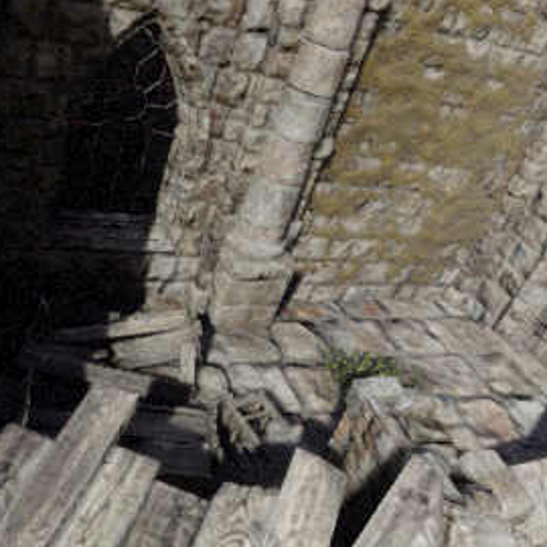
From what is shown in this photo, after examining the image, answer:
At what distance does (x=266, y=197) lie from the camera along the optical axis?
352 inches

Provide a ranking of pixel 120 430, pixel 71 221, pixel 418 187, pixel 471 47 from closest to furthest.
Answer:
1. pixel 120 430
2. pixel 71 221
3. pixel 471 47
4. pixel 418 187

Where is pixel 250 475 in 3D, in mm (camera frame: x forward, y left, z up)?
(7687, 331, -2368)

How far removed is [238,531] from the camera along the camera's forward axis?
5004 millimetres

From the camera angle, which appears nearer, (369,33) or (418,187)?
(369,33)

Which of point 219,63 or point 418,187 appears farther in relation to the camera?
point 418,187

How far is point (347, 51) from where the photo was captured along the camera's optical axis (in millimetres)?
8171

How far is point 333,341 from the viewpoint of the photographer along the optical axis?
34.6ft

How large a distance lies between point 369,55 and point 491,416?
5597 millimetres

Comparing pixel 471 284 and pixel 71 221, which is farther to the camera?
pixel 471 284

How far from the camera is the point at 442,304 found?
1279 centimetres

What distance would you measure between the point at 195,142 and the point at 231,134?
503 mm

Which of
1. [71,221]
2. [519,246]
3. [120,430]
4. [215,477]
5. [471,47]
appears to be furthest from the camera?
[519,246]

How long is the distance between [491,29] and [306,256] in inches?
163

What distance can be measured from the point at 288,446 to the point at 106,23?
5.54 meters

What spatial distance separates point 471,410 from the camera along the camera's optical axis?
10.3 m

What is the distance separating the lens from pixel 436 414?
22.6 ft

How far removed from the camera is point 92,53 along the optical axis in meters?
7.24

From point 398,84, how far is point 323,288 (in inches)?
143

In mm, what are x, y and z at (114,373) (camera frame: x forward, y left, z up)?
(7897, 2029, -1245)

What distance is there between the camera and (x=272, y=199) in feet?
29.4

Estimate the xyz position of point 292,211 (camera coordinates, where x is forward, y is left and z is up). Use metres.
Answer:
(9.67, -0.21, 0.92)

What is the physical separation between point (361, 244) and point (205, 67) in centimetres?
434
